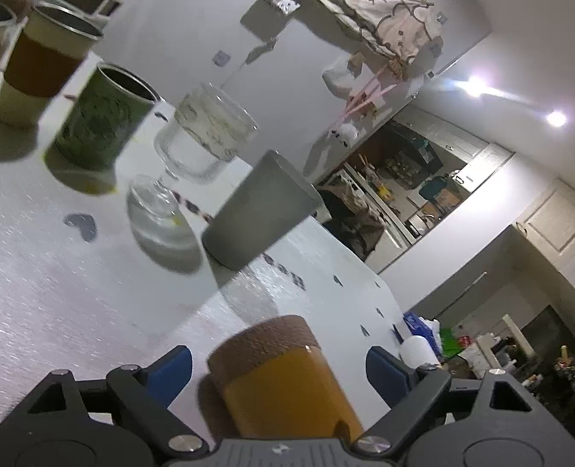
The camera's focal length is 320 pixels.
The white table located at 24,298 closer than the grey tumbler located at 259,217?

yes

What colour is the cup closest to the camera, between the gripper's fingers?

Orange-brown with a dark brown band

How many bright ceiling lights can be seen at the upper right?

Two lights

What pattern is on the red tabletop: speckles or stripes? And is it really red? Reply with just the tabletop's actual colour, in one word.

White

